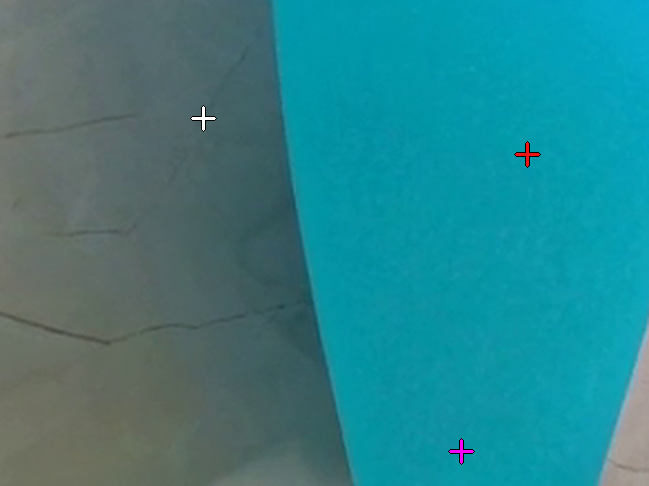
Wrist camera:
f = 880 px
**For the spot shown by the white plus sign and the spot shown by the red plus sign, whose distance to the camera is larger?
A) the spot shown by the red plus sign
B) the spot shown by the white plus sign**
A

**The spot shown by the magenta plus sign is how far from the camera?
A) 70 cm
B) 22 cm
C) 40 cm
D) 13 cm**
D

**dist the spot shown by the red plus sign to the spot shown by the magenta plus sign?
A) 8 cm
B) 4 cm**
B

